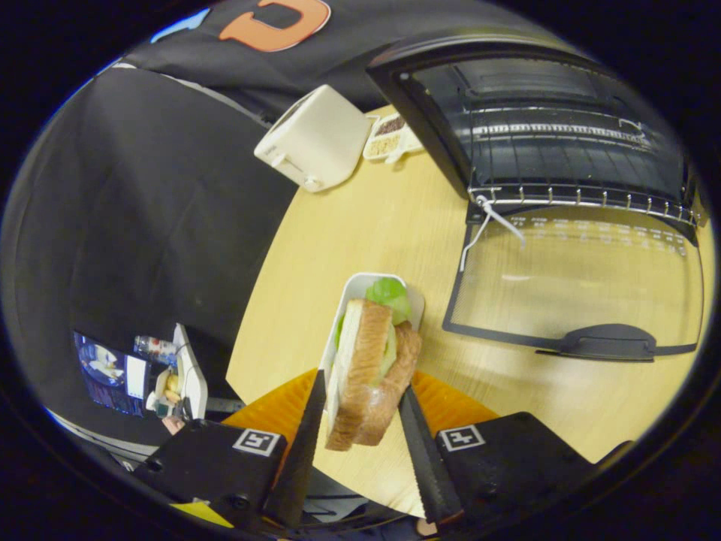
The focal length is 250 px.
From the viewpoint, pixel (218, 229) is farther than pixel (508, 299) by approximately 0.492m.
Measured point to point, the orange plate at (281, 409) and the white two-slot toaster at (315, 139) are 0.369m apart.
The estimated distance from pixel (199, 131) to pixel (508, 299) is 0.863m.
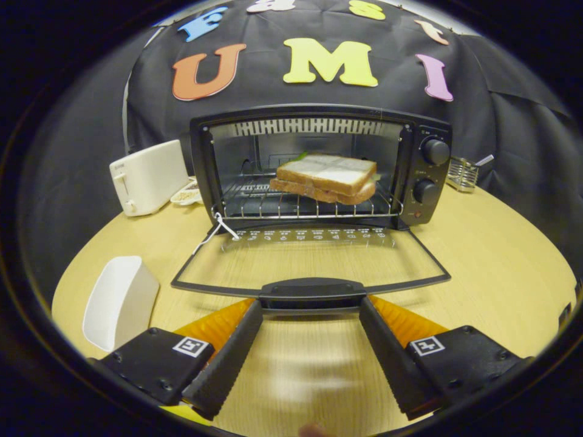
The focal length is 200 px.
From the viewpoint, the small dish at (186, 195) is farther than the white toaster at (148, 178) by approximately 0.078m.
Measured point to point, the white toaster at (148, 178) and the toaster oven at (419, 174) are 0.478m apart.
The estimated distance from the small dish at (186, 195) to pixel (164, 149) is 0.142m.
